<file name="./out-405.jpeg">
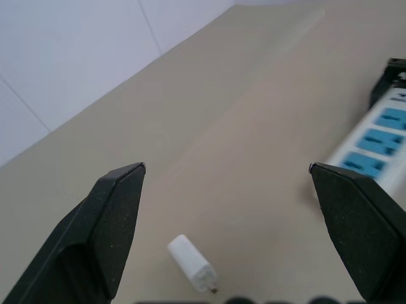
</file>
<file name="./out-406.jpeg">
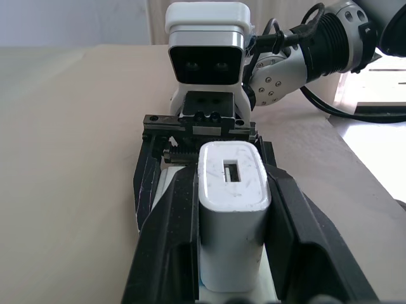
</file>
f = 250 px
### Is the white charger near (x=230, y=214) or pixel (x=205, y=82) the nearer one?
the white charger near (x=230, y=214)

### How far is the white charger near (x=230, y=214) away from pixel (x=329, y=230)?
2.5 centimeters

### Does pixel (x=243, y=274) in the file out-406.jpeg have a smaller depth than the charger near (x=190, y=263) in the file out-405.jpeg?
yes

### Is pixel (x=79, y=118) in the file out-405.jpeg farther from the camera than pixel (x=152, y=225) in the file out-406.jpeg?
yes

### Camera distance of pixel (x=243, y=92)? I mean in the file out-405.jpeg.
45.4 centimeters

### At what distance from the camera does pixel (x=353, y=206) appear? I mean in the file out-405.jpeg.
7.4 centimeters

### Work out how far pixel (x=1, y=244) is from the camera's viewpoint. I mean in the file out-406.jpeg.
17.1 centimeters

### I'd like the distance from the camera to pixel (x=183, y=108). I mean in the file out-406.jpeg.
16.6 centimeters

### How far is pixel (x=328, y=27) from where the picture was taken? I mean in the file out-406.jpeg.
23.2 centimeters

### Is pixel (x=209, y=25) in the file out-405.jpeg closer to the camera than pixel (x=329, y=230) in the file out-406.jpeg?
no

